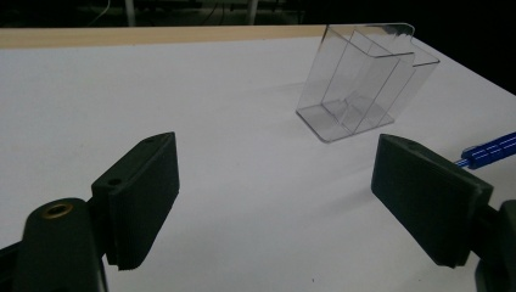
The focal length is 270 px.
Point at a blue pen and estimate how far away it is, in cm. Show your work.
Location: (486, 153)
Opposite edges: (484, 144), (490, 162)
Span in the image = sqrt((490 - 484)^2 + (162 - 144)^2) = 19 px
Physical span ≈ 1.2 cm
Depth = focal length * physical span / span in the image = 270 * 1.2 / 19 = 17.1 cm
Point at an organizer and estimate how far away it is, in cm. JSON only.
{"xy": [371, 69], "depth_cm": 22.3}
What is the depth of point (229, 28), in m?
0.49
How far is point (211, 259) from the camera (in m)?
0.18
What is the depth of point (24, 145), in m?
0.21
